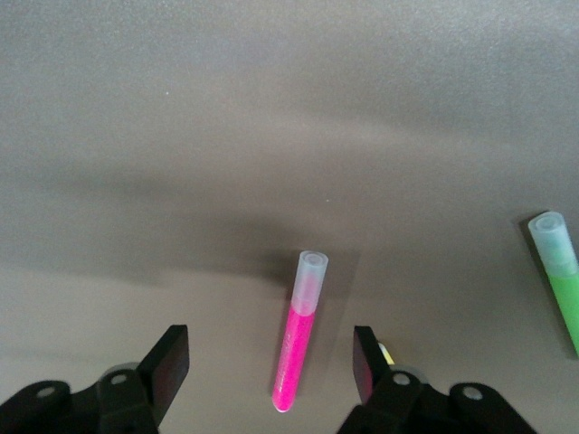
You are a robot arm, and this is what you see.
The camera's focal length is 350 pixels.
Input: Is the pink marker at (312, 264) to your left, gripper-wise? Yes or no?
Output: No.
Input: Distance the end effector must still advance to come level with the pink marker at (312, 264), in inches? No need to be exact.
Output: Approximately 1 inch.
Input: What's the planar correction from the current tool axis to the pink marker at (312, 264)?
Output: Go 21 mm to the right and 37 mm up.
